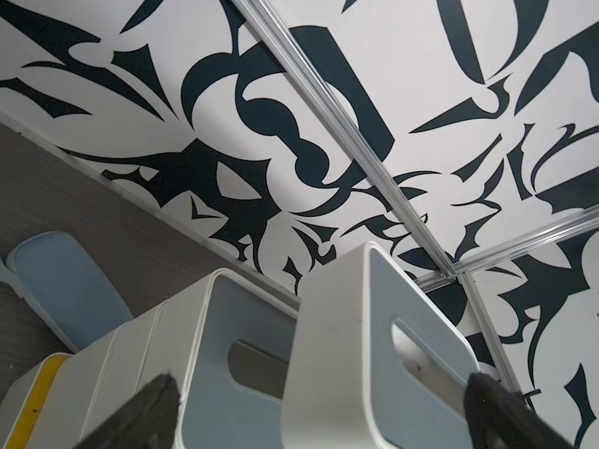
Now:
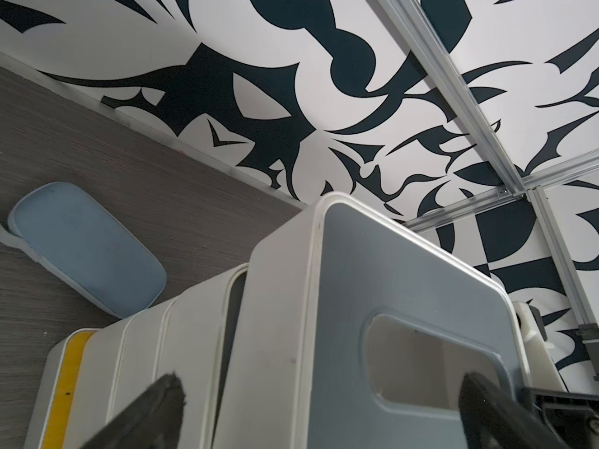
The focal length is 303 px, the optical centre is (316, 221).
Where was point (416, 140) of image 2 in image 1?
[363, 225]
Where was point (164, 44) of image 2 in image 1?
[166, 136]
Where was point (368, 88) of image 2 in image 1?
[324, 182]
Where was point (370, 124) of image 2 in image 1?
[326, 209]
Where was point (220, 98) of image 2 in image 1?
[204, 180]
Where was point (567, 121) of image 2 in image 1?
[477, 218]
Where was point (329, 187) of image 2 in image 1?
[290, 263]
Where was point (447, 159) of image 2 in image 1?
[390, 243]
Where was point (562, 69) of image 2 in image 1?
[463, 179]
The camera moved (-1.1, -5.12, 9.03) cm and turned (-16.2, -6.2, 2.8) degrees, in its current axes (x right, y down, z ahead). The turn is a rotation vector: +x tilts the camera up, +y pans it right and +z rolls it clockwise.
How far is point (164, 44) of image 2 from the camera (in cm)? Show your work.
In image 1: (166, 136)
Lens distortion: small, but non-square pixels can throw off triangulation
Depth: about 40.1 cm
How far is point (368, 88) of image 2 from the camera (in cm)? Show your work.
In image 1: (324, 182)
Lens distortion: small, but non-square pixels can throw off triangulation
Depth: about 50.4 cm
